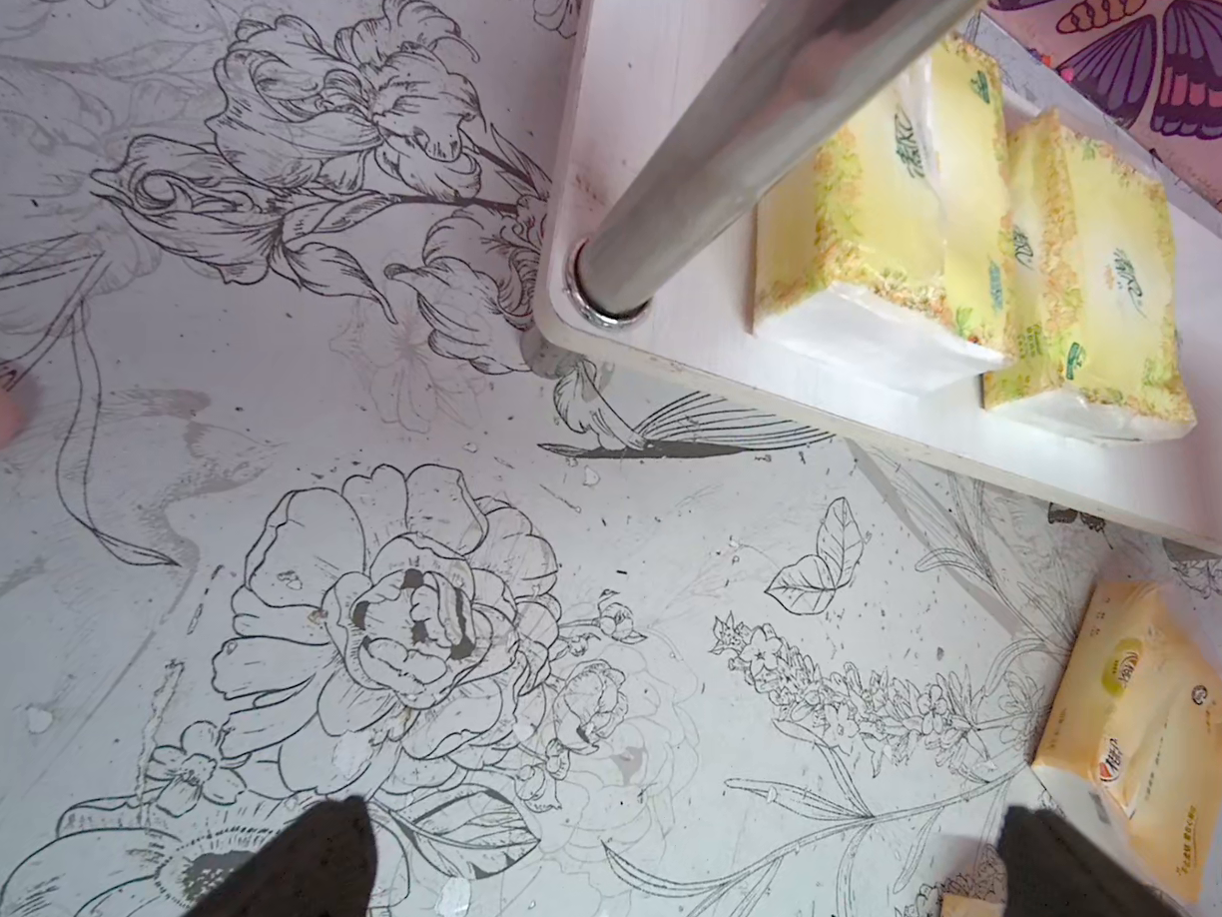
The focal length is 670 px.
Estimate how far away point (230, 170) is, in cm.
22.6
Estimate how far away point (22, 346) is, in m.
0.192
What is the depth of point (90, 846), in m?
0.181
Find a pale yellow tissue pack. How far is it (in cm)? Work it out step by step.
Position in the image: (1089, 381)
Edge pixels: (1085, 437), (1116, 152)
Apparent size = √((1116 - 1085)² + (437 - 152)²) = 287 px
Real size ≈ 12.9 cm
Distance from the camera = focal length × real size / apparent size = 670 × 12.9 / 287 = 30.1 cm
